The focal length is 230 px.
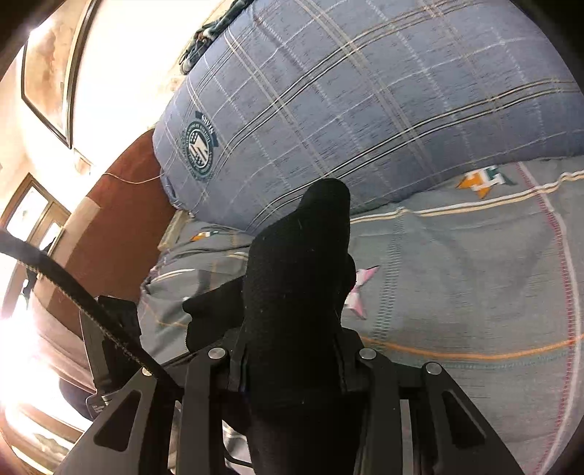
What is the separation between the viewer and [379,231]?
0.33 meters

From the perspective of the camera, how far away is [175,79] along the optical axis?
1.798 ft

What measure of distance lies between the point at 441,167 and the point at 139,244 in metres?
0.82

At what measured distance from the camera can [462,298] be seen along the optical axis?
17.7 centimetres

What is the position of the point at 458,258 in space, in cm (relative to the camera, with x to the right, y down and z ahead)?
(19.5, 0.7, 20.3)

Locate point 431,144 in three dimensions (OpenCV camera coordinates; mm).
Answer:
(214, -161, 257)

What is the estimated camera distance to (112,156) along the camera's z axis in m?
0.90

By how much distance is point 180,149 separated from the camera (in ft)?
1.63

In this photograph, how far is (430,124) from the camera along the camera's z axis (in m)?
0.24

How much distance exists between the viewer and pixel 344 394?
0.07m

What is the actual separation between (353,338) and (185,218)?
0.72 m

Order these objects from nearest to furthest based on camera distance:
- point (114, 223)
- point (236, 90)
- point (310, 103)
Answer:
point (310, 103) < point (236, 90) < point (114, 223)

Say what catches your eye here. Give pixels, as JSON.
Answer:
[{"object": "pants", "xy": [299, 274]}]

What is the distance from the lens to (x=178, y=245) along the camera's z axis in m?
0.60

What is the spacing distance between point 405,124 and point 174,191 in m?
0.64

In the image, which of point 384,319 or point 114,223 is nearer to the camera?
point 384,319

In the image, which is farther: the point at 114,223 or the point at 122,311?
the point at 114,223

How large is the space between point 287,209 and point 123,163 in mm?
669
